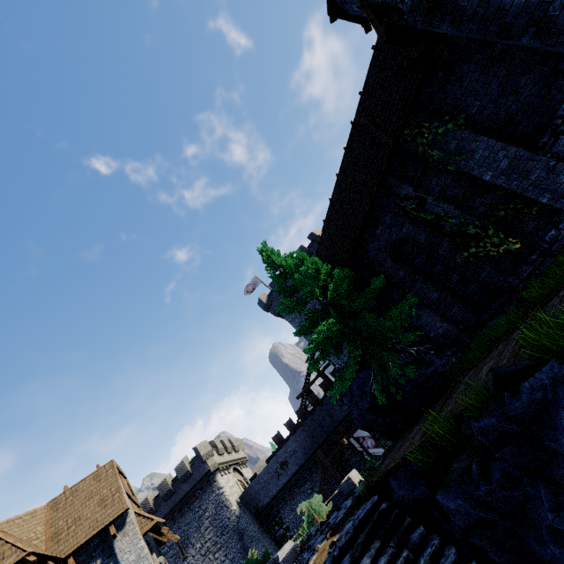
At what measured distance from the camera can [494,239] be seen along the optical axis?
8516 mm

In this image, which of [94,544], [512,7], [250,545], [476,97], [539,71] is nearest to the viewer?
[512,7]

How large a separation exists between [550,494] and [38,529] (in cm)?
1875

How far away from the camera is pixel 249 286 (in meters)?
37.8

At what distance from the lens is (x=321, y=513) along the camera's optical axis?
1561 cm

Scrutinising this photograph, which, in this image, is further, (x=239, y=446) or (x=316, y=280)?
(x=239, y=446)

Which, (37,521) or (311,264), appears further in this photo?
(37,521)

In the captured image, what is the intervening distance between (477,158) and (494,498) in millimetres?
8360

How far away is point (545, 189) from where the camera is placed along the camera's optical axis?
737cm

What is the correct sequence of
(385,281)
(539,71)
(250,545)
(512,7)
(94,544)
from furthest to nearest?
(250,545), (94,544), (385,281), (539,71), (512,7)

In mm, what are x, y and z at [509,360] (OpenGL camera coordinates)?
(4014, -1390, -4969)

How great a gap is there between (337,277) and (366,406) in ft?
16.0

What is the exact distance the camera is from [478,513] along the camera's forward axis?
3.90 metres

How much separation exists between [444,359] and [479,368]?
12.0ft

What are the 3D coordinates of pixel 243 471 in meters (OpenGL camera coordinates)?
(-4.97, -24.64, -36.59)

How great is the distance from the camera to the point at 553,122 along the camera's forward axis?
6.94m

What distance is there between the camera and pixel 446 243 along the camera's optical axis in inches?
390

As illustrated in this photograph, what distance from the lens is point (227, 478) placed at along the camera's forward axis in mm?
31984

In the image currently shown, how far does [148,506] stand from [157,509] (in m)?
1.01

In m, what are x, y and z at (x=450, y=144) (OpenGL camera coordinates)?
(5.07, 4.14, -8.47)

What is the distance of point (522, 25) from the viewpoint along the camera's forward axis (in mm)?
4785

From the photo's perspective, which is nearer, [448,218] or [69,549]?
[448,218]

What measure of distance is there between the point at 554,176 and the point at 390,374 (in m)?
6.84
